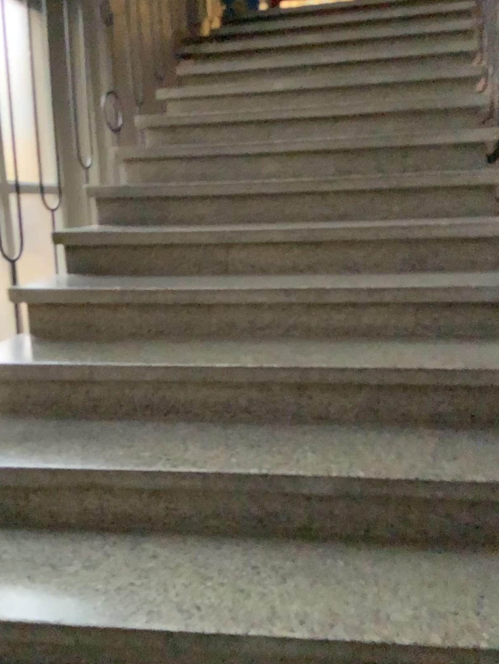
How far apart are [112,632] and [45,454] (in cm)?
49

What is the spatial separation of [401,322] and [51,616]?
3.98 ft

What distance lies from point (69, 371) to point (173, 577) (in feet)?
2.32

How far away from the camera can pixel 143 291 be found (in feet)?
6.63

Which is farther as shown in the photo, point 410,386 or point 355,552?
point 410,386

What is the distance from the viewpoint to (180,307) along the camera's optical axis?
2.00m

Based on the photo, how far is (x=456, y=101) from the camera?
2.98 m

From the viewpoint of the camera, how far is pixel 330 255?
2214mm

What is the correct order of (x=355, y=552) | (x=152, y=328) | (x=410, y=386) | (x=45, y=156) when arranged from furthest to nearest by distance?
(x=45, y=156), (x=152, y=328), (x=410, y=386), (x=355, y=552)

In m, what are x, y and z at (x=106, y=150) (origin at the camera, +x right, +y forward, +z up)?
(-0.61, 2.75, 0.78)

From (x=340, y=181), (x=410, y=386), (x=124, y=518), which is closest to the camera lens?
(x=124, y=518)

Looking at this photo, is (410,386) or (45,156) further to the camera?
(45,156)

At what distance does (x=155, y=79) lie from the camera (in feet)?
11.8

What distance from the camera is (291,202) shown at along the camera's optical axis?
2461 millimetres

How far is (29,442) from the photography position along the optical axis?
5.23ft

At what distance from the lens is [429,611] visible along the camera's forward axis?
1155 millimetres

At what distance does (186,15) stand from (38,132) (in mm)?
1350

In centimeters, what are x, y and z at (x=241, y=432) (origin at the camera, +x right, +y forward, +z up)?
(-2, 161, -25)

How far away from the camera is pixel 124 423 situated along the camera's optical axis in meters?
1.70

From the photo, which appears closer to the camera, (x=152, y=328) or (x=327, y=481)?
(x=327, y=481)

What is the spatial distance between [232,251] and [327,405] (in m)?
0.83

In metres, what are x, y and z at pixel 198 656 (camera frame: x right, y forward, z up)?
(-0.09, 1.18, -0.60)

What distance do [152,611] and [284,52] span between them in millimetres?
3430
